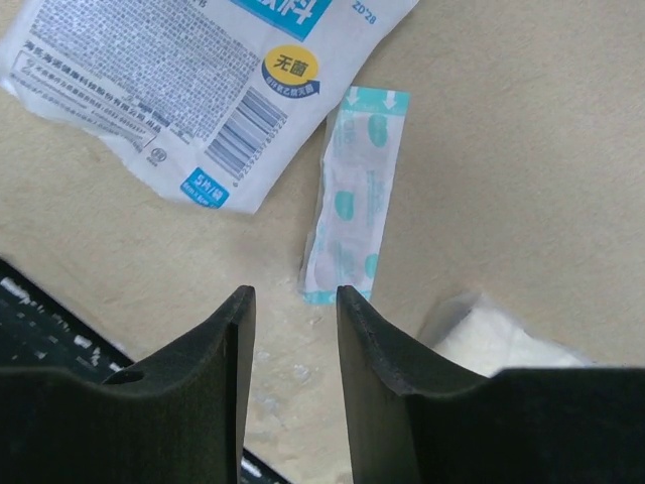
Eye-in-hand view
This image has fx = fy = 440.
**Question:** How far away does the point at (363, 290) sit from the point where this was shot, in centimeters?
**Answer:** The point at (363, 290) sits about 19.1 cm away.

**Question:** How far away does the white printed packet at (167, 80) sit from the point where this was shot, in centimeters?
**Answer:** The white printed packet at (167, 80) sits about 14.1 cm away.

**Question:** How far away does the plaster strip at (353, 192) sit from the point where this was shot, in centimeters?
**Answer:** The plaster strip at (353, 192) sits about 17.0 cm away.

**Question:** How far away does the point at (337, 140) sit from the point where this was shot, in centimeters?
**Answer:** The point at (337, 140) sits about 16.2 cm away.

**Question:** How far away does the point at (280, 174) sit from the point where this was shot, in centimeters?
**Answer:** The point at (280, 174) sits about 15.5 cm away.

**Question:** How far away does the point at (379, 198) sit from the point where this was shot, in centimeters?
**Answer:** The point at (379, 198) sits about 17.4 cm away.

